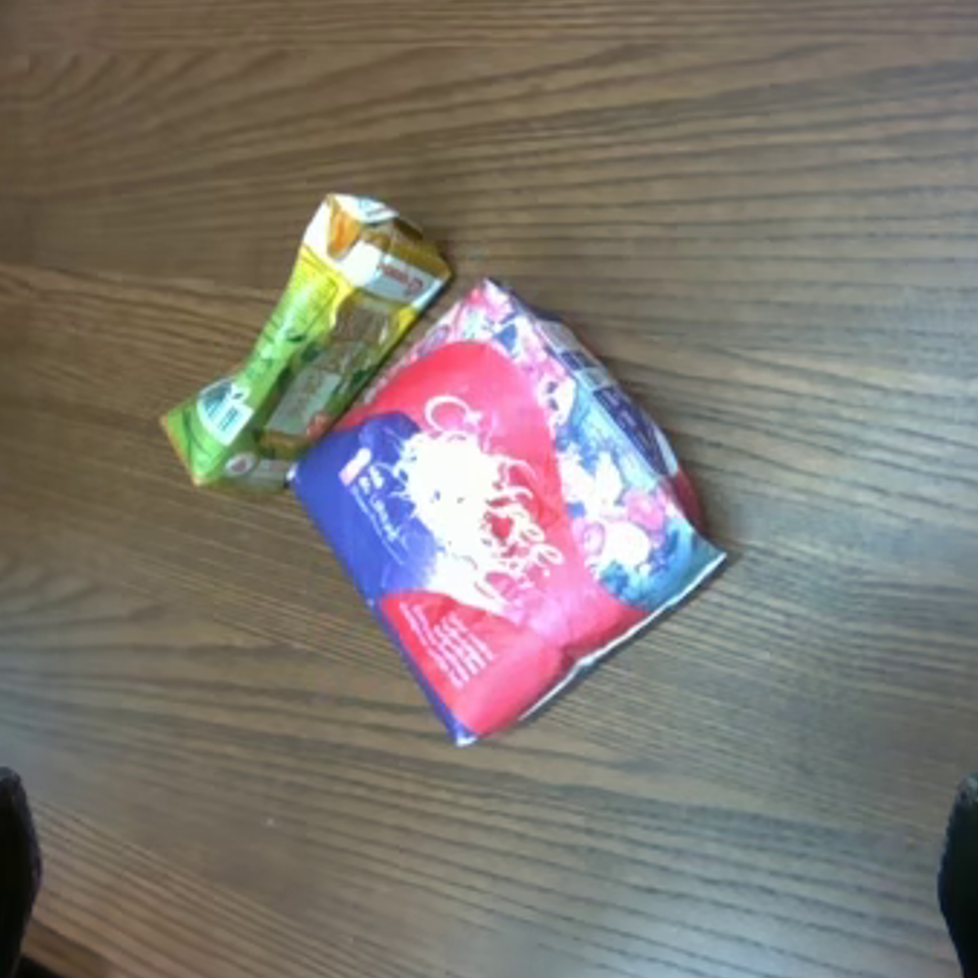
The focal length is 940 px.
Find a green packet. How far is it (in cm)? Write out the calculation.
Pixel: (371, 270)
Opposite edges: (205, 486), (400, 220)
Size in pixels = sqrt((400 - 205)^2 + (486 - 220)^2) = 330 px
Actual size ≈ 13.8 cm
Distance from the camera = focal length * actual size / size in pixels = 940 * 13.8 / 330 = 39.3 cm
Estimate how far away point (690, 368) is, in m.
0.368
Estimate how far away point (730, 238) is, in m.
0.365
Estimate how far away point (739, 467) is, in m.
0.357
